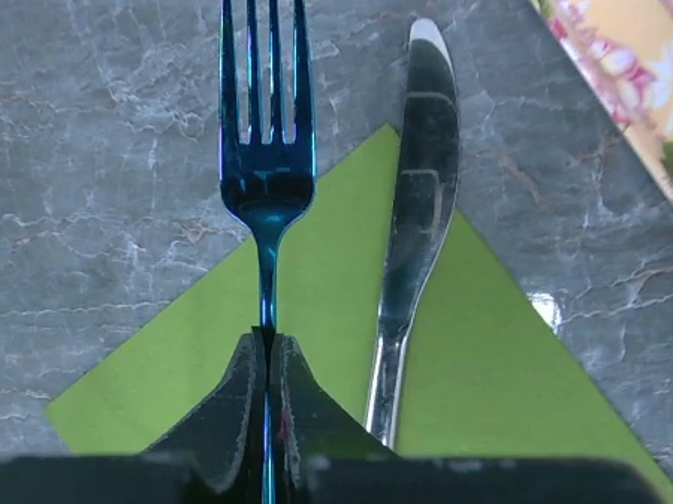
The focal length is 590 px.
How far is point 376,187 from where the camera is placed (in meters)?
0.225

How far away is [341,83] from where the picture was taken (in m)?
0.224

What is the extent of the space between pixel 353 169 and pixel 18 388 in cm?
18.7

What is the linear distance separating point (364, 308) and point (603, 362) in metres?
0.088

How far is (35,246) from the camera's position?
253 mm

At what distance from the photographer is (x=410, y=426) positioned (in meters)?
0.232

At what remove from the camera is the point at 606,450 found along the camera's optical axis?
221 mm

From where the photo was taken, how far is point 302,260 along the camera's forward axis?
0.232 m

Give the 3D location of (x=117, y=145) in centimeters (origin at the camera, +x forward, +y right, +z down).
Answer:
(24.1, -9.3, -4.5)

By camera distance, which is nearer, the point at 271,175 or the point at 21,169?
the point at 271,175

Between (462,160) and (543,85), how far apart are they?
0.120ft

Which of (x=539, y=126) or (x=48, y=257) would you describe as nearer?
(x=539, y=126)

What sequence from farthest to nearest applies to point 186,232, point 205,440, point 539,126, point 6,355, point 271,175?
1. point 6,355
2. point 186,232
3. point 539,126
4. point 271,175
5. point 205,440

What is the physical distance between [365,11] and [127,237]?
132 mm

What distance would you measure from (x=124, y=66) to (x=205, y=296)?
102 millimetres

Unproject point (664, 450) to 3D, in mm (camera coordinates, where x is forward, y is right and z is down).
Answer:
(218, 117, 71)

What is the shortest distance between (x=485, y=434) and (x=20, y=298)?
0.691ft

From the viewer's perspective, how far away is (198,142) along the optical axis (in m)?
0.236

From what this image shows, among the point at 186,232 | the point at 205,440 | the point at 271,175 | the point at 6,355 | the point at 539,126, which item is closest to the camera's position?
the point at 205,440

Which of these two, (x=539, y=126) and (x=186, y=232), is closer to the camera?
(x=539, y=126)

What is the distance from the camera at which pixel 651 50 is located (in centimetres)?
20.3

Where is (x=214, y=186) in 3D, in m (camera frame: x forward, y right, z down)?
(0.236, -0.050, -0.027)

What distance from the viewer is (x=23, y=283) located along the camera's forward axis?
256 millimetres
